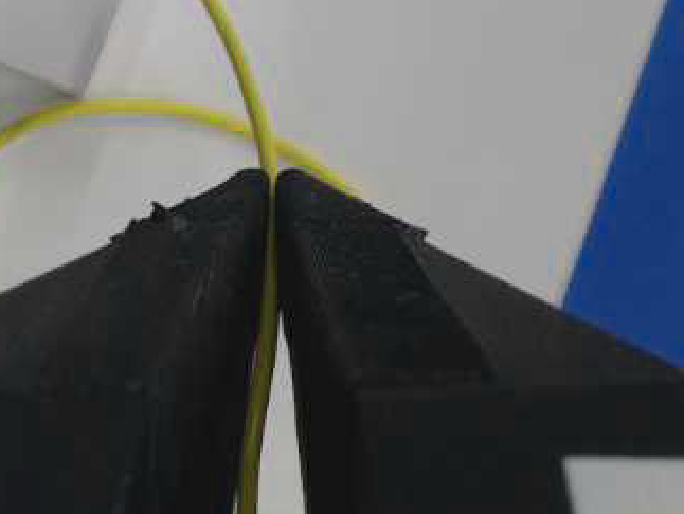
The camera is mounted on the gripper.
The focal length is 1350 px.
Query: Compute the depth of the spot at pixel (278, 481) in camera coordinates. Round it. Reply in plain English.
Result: From where the picture was taken, the spot at pixel (278, 481) is about 23 cm away.
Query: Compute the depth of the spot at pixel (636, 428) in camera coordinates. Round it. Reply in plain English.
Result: From where the picture was taken, the spot at pixel (636, 428) is about 8 cm away.
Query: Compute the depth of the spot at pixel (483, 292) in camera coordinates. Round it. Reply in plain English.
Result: From where the picture was taken, the spot at pixel (483, 292) is about 11 cm away.
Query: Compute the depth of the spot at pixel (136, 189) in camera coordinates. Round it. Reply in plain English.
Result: From where the picture was taken, the spot at pixel (136, 189) is about 22 cm away.
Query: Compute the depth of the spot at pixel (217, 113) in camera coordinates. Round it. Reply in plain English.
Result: From where the picture was taken, the spot at pixel (217, 113) is about 22 cm away.
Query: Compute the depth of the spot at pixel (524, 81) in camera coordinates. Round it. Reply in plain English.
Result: From where the picture was taken, the spot at pixel (524, 81) is about 23 cm away.
